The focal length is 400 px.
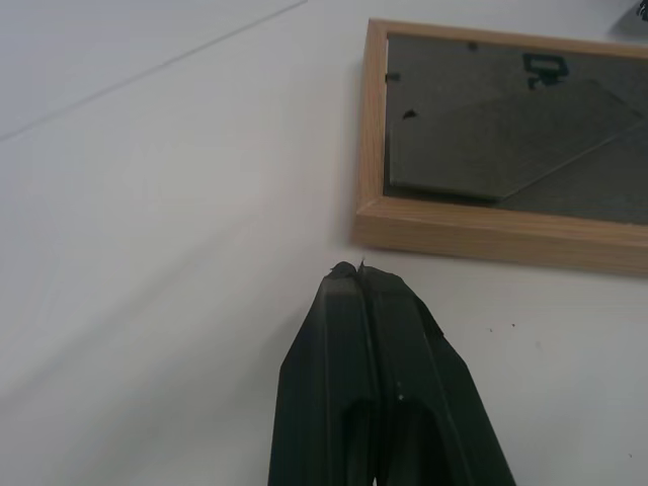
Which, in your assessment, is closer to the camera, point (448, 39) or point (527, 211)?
point (527, 211)

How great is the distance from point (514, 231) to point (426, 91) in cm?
7.4

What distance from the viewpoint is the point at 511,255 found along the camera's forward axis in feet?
0.49

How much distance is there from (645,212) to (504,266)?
0.05 metres

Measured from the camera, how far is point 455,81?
178mm

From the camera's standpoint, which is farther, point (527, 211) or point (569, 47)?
point (569, 47)

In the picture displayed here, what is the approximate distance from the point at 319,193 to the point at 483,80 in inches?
3.59

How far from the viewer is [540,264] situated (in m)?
0.16

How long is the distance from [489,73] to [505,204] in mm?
79

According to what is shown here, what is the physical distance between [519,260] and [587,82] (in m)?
0.09

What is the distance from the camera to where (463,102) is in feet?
0.55

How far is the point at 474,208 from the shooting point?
14.2 cm

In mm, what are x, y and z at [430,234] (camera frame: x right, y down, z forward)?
(39, -4, 145)

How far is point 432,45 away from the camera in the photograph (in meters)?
0.20

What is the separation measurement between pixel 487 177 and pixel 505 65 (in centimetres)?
8.5

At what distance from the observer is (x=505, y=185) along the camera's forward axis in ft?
0.46

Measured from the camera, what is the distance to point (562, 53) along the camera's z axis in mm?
200

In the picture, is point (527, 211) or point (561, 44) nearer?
point (527, 211)

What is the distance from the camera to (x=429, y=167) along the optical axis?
0.14m

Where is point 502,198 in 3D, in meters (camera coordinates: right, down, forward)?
(0.063, -0.016, 0.141)

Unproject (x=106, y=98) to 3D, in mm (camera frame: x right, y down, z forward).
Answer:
(-119, -80, 217)
